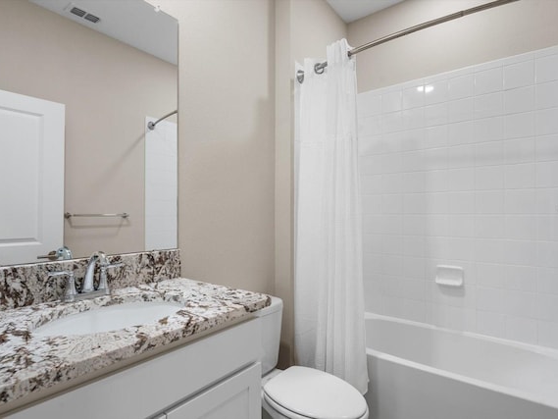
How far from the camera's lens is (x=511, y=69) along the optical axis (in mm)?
1888

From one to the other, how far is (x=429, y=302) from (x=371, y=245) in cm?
53

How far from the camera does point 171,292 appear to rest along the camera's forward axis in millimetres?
1097

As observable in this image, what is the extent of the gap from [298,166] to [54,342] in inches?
53.8

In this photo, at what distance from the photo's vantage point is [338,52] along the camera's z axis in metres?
1.66

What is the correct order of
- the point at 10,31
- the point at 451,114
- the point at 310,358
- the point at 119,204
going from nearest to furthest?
1. the point at 10,31
2. the point at 119,204
3. the point at 310,358
4. the point at 451,114

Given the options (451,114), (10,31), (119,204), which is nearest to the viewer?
(10,31)

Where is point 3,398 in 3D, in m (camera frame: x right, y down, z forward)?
(-0.43, 0.30, 0.50)

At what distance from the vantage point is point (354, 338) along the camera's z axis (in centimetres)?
156

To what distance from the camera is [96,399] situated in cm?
64

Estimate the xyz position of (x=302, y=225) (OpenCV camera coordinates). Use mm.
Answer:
(128, 85, 1730)

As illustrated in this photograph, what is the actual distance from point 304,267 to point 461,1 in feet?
6.52

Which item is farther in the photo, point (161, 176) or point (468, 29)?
point (468, 29)

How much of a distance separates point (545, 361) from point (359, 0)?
251 centimetres

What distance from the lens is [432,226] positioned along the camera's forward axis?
2.13 meters

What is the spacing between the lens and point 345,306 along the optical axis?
158 cm

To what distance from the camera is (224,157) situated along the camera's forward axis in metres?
1.61

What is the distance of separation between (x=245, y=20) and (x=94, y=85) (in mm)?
993

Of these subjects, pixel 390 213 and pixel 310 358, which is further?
pixel 390 213

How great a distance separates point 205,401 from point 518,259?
190 cm

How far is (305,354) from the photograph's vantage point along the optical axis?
1754 millimetres

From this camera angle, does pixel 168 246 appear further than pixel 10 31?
Yes

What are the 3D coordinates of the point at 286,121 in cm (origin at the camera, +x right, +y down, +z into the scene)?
(5, -52, 188)
